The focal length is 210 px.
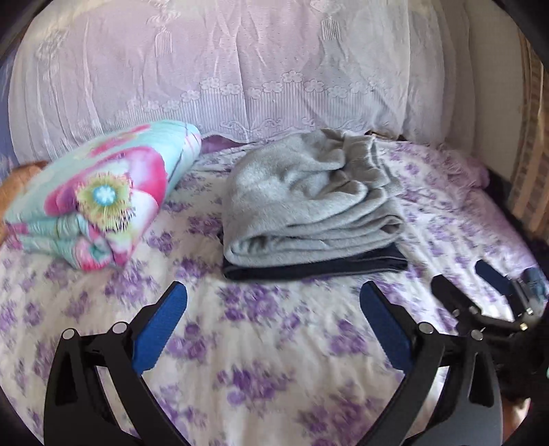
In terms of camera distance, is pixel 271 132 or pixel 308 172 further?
pixel 271 132

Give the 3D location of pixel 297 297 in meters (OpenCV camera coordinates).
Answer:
(0.031, 0.090, 0.250)

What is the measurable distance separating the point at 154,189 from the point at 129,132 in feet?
0.86

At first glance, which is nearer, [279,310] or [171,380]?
[171,380]

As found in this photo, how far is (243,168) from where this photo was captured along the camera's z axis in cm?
27.1

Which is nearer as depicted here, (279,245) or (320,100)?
(279,245)

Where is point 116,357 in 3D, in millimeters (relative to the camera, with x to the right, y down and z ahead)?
(-53, 45, 46)

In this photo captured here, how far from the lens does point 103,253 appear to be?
0.23 metres

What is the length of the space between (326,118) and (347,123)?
0.205 ft

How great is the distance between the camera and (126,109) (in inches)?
17.36

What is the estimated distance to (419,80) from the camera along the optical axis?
40.3 cm

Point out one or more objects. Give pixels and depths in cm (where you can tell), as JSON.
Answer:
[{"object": "folded quilt", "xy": [100, 196], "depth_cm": 21.2}, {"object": "bedsheet", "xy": [257, 343], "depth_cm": 20.0}, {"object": "lace curtain", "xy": [240, 69]}]

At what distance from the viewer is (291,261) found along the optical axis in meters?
0.26

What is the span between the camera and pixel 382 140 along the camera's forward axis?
511mm

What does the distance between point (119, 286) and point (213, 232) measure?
17.4 cm

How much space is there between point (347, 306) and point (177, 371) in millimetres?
211

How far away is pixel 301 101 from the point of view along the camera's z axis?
48.6 cm

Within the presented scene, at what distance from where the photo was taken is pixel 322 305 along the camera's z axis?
0.791 ft
